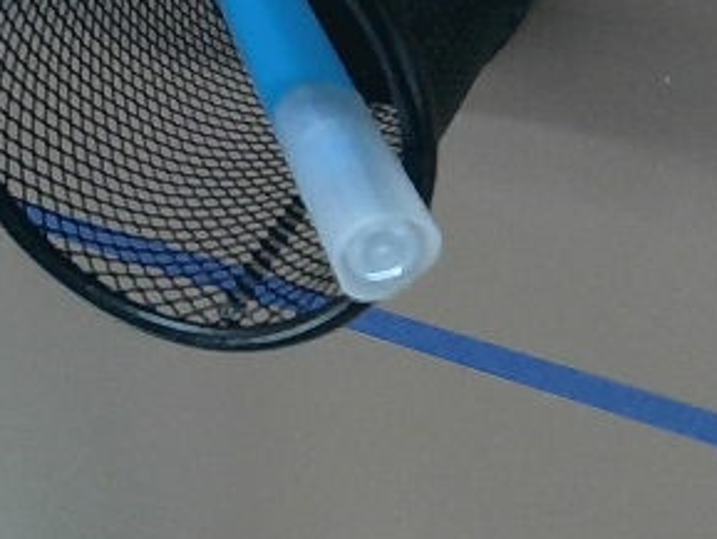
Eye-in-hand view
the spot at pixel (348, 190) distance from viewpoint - 0.152 metres
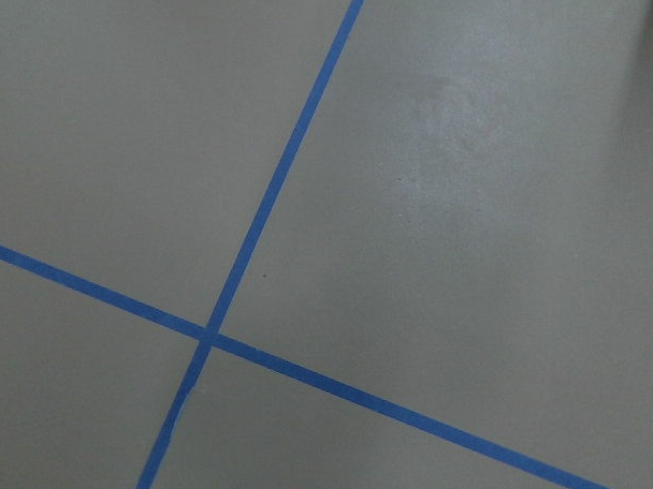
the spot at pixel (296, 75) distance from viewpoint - 0.416 metres
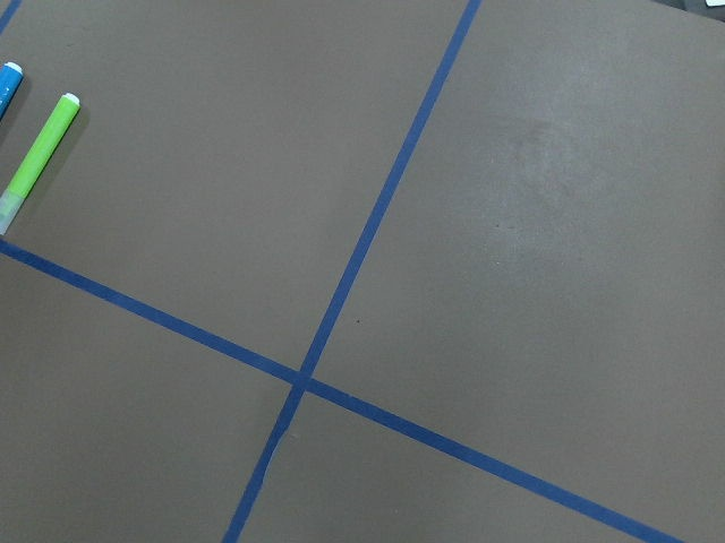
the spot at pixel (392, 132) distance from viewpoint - 0.433 metres
